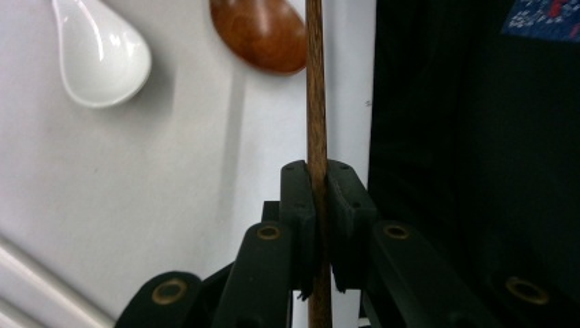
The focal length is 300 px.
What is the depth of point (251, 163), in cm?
15.9
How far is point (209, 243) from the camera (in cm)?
15.3
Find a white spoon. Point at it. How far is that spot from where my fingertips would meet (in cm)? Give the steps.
Where the fingertips would meet: at (315, 184), depth ≈ 11.4 cm
White spoon: at (106, 55), depth ≈ 14.4 cm
Forward = object depth − fingertip depth = 14.4 − 11.4 = 3.0 cm
Right of the fingertips ≈ -10.0 cm
Down from the fingertips ≈ -6.1 cm
Total distance = √(forward² + right² + down²) = √(3.0² + (-10.0)² + (-6.1)²) = 12.1 cm
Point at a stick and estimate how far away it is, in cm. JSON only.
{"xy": [319, 301], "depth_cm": 8.4}
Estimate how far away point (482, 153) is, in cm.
19.5
